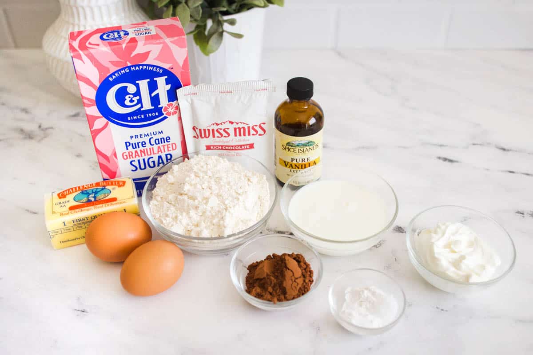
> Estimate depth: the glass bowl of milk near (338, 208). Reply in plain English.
Looking through the camera, the glass bowl of milk near (338, 208) is about 70.3 centimeters away.
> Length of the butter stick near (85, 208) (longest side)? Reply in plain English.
Along its longest axis, the butter stick near (85, 208) measures 8.9 centimeters.
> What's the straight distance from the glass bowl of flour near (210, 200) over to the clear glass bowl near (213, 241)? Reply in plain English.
The real-world distance between the glass bowl of flour near (210, 200) and the clear glass bowl near (213, 241) is approximately 3.8 centimeters.
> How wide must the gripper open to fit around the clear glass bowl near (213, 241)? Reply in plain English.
From the image, the width of the clear glass bowl near (213, 241) is estimated at 11.7 centimeters.
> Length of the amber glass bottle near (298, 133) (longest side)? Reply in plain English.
In real life, the amber glass bottle near (298, 133) is about 10.1 centimeters long.
